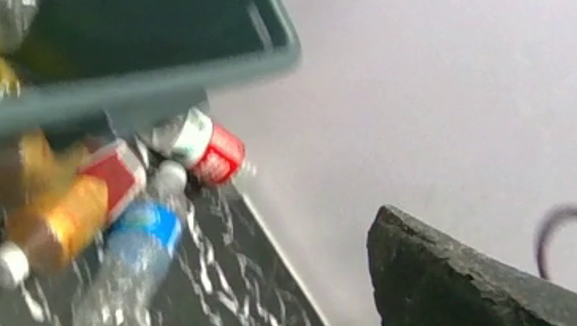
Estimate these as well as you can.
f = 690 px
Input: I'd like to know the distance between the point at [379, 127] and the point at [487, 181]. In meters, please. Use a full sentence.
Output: Taking depth into account, the point at [379, 127] and the point at [487, 181] are 0.129 meters apart.
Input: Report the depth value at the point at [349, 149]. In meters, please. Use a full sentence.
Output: The point at [349, 149] sits 0.851 meters from the camera.
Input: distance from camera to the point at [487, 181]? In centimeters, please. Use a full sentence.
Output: The point at [487, 181] sits 79.9 centimeters from the camera.
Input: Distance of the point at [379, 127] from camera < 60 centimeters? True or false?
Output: false
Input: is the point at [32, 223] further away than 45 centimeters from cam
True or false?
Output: true
